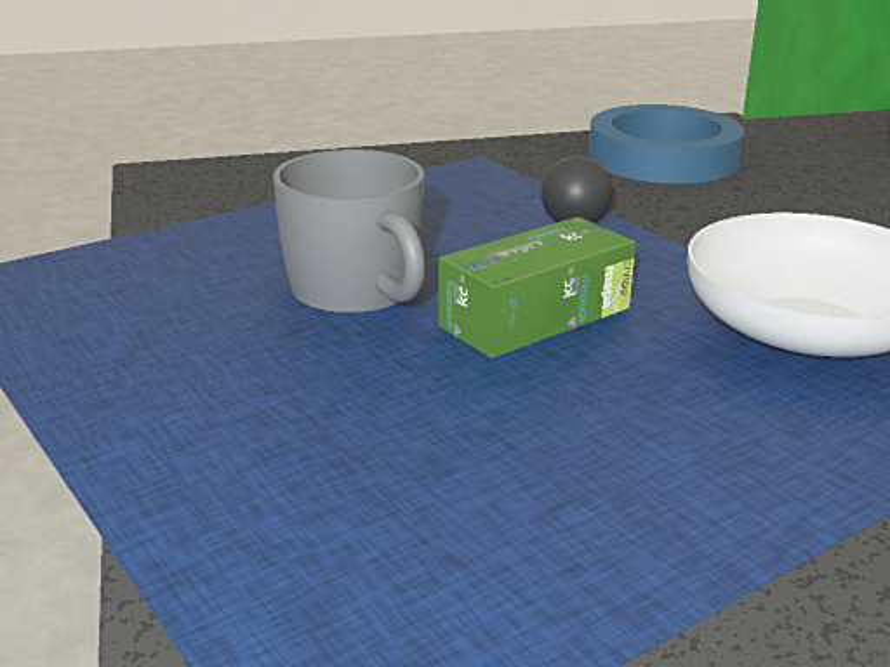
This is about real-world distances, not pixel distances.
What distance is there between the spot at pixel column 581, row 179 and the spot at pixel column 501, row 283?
157 millimeters.
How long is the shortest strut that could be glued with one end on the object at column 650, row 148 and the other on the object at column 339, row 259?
208 millimeters.
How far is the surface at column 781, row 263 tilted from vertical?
52°.
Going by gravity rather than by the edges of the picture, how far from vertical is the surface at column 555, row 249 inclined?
90°.
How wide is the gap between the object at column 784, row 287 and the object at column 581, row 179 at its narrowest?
85 millimeters.
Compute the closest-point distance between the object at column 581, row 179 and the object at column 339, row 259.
96 millimeters.
